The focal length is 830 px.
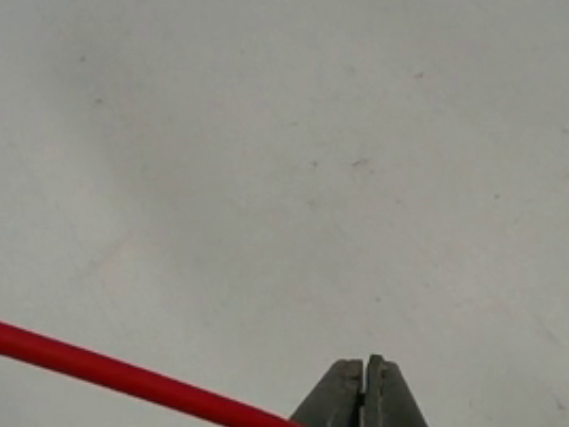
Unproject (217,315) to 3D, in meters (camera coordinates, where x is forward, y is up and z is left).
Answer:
(0.312, -0.038, 0.024)

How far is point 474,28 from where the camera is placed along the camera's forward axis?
33.7cm

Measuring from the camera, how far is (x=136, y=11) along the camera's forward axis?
1.417 ft

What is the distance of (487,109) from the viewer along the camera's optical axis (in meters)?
0.313

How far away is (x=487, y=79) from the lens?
0.321m

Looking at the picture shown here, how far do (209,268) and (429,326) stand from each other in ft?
0.310

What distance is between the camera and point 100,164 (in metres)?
0.382

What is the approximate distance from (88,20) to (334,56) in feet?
0.485

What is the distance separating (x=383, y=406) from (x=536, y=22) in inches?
9.87

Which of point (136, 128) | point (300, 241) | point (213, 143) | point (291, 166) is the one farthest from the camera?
point (136, 128)

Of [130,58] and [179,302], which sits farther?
[130,58]

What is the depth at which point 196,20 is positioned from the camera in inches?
16.14

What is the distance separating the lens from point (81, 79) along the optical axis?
420 mm

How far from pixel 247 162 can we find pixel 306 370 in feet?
0.329

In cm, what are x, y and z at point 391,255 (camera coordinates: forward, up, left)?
(29.5, -1.5, -3.9)

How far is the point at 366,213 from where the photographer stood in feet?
1.015

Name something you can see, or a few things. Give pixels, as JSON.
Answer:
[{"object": "cable", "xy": [13, 336]}]

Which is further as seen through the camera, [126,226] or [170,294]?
[126,226]
